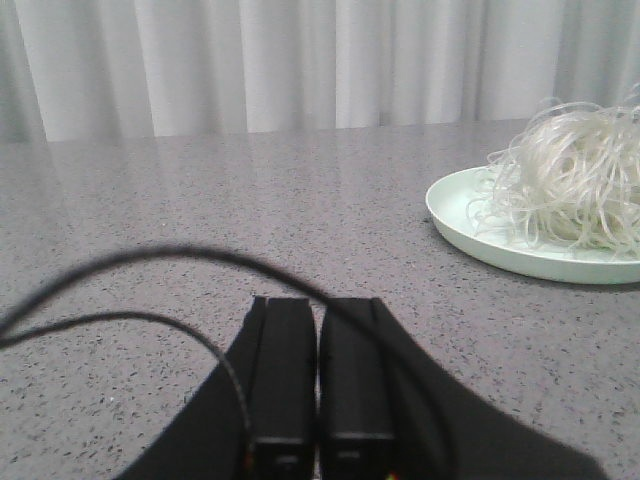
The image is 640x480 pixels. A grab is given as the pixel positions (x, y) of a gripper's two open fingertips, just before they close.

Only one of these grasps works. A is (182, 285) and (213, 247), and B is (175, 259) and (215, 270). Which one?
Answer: A

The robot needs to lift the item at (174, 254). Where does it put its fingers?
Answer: [[156, 286], [243, 253]]

